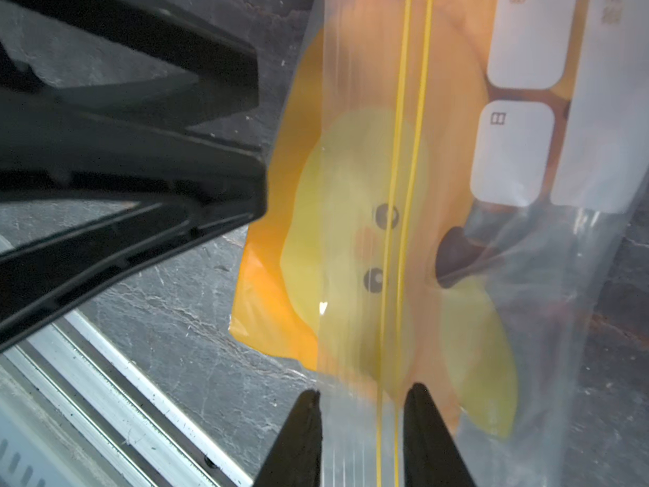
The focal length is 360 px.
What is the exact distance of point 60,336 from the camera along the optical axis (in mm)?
213

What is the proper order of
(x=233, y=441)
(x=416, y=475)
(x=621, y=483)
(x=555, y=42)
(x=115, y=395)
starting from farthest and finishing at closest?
(x=115, y=395)
(x=233, y=441)
(x=621, y=483)
(x=555, y=42)
(x=416, y=475)

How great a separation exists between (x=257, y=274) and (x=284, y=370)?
5.3 cm

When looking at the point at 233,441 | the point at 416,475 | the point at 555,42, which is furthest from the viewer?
the point at 233,441

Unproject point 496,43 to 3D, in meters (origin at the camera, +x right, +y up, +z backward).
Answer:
(0.055, 0.060, -0.105)

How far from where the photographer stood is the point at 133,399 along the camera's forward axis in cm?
20.6

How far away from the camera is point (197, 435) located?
19.4 cm

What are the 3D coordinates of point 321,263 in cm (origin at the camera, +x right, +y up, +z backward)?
(0.0, -0.6, -12.5)

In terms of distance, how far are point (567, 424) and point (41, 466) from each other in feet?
0.916

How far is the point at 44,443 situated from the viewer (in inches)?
8.98

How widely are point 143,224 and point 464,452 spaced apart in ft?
0.458

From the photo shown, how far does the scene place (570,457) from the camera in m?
0.135

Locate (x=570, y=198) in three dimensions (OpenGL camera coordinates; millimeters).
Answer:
(84, 14, -113)

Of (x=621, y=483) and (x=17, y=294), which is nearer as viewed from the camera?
(x=17, y=294)

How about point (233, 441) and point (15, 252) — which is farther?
point (233, 441)

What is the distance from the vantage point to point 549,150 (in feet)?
0.360

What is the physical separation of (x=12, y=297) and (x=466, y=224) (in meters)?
0.120

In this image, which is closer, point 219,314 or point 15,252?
point 15,252

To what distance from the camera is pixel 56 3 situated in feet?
0.230

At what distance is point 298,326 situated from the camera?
13.7 cm

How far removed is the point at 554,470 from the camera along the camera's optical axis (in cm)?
13.7

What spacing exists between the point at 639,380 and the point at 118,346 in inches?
9.15

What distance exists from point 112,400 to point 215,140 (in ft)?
0.629
